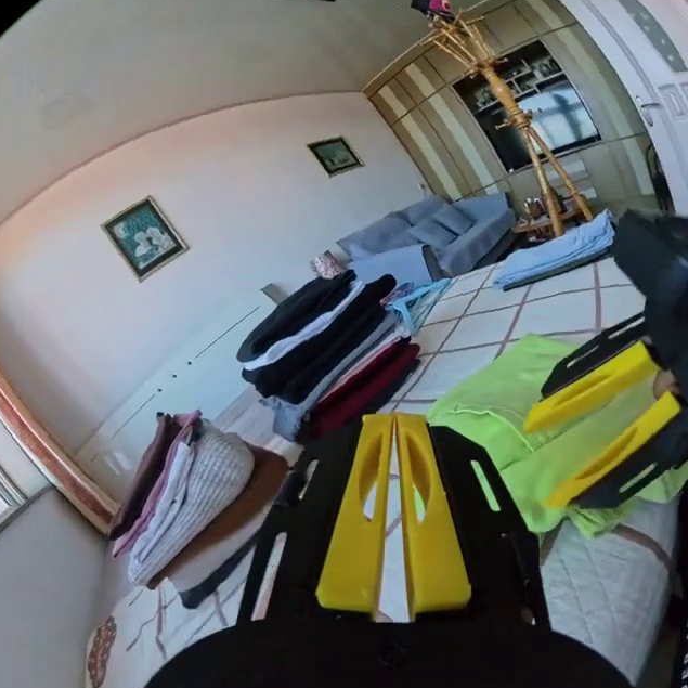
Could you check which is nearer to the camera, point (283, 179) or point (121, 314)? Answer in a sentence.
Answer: Of point (283, 179) and point (121, 314), the shallower in depth is point (121, 314).
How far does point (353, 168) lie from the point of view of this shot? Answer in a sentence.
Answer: From the viewpoint of this photo, point (353, 168) is 12.9 ft away.
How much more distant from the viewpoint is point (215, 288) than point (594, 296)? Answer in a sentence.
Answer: The additional distance from the camera to point (215, 288), beyond point (594, 296), is 7.0 ft.
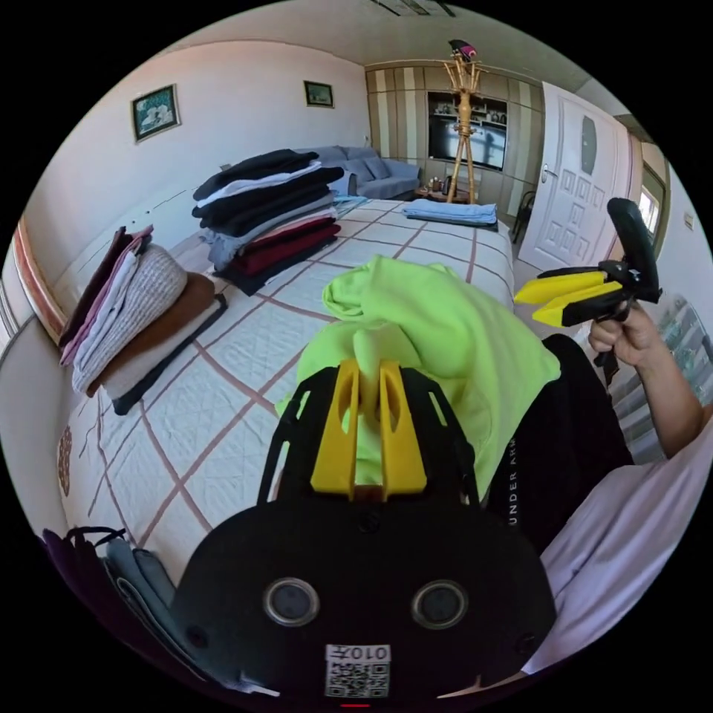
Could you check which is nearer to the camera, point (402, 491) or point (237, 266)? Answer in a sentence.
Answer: Of point (402, 491) and point (237, 266), the shallower in depth is point (402, 491).
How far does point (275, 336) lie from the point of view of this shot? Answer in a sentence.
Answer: From the viewpoint of this photo, point (275, 336) is 1.4 ft away.
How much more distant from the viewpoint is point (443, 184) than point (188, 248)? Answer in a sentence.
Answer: The additional distance from the camera to point (443, 184), beyond point (188, 248), is 3.4 ft.
